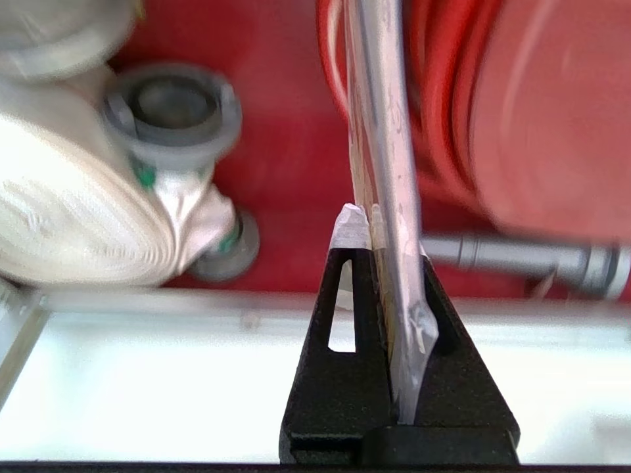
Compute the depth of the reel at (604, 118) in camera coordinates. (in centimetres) 23.2
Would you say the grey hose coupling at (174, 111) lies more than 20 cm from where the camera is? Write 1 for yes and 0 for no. 1
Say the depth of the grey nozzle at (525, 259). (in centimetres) 50.2
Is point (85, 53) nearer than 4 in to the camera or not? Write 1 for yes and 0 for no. 0
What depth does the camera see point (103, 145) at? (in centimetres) 34.3
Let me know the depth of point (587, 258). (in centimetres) 49.4
